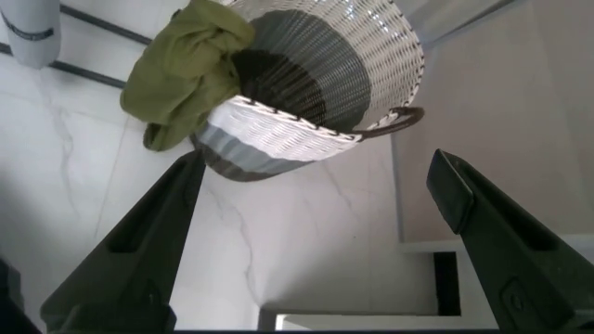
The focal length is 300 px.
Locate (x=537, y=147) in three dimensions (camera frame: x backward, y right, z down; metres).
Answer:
(-0.844, 0.694, -0.050)

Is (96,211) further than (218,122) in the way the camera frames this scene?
Yes

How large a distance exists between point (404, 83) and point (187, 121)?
48.6 cm

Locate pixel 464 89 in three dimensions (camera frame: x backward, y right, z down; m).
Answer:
(-1.052, 0.600, -0.270)

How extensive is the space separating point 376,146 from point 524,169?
0.471 metres

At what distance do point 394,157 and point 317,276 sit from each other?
583 millimetres

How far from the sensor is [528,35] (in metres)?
0.927

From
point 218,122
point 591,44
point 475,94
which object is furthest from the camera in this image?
point 475,94

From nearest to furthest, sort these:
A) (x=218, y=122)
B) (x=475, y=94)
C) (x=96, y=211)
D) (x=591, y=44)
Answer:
1. (x=218, y=122)
2. (x=96, y=211)
3. (x=591, y=44)
4. (x=475, y=94)

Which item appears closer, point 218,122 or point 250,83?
point 218,122

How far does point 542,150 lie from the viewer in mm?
833

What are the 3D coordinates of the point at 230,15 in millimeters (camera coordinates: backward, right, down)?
(-350, -75, -176)

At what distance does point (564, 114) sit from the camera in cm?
81.1

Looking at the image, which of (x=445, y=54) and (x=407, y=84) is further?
(x=445, y=54)

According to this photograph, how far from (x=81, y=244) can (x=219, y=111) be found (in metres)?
0.435

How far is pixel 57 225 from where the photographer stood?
1.942 ft

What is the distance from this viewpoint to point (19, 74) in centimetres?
61.0

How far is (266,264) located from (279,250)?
0.056 metres

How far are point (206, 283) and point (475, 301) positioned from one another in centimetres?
91.7

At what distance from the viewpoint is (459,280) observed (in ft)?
3.570

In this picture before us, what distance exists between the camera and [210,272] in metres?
0.730

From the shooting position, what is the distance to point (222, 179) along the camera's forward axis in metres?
0.796

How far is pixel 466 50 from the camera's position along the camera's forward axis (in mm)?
1079
